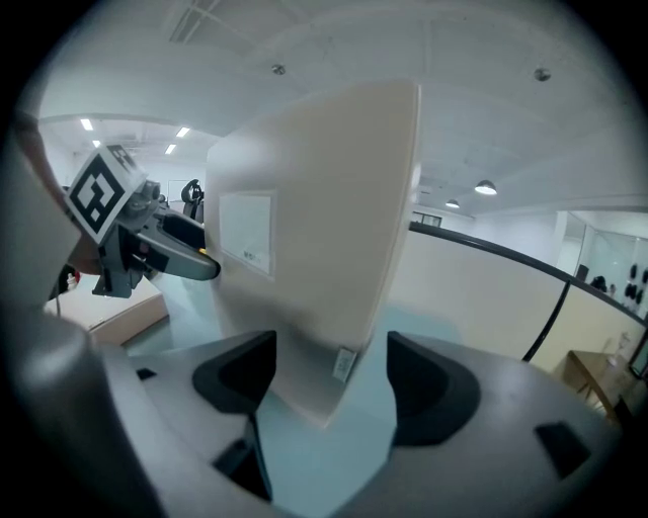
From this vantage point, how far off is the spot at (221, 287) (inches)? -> 5in.
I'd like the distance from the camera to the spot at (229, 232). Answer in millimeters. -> 112mm.
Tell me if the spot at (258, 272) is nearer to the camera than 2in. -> No.
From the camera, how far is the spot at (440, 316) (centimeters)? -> 42cm.
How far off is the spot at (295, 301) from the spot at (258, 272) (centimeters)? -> 4cm.
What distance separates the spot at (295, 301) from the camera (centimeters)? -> 9cm.
